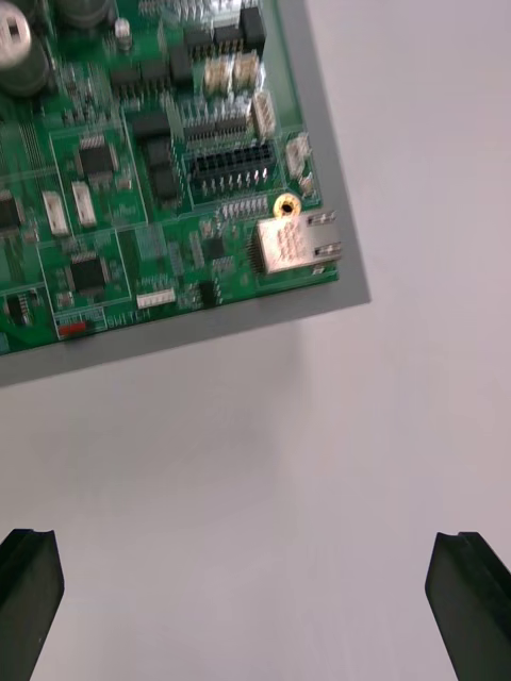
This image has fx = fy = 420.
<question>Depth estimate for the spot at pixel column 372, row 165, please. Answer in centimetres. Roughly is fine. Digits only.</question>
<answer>28</answer>
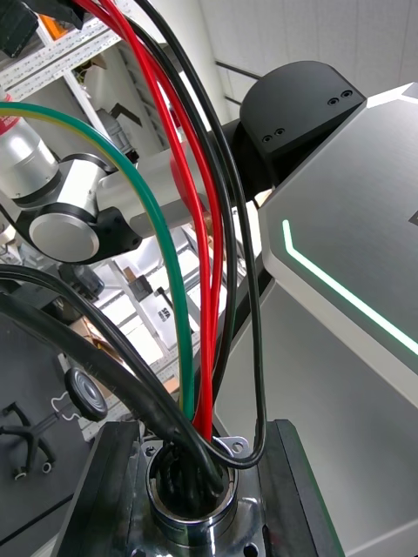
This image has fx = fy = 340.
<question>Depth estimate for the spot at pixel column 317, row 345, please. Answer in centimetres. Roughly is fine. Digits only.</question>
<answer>19</answer>
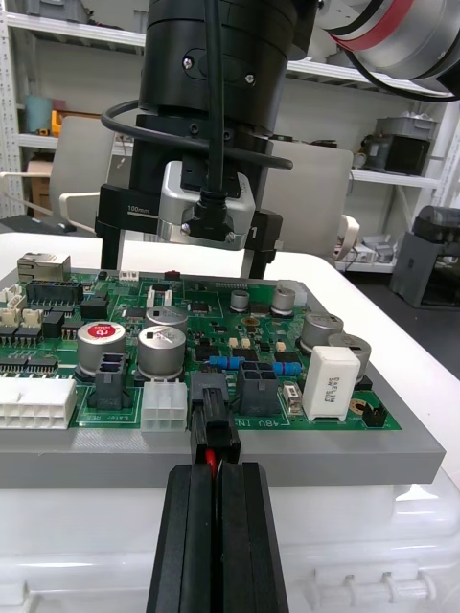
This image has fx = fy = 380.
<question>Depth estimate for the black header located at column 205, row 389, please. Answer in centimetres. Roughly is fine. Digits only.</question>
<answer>13</answer>
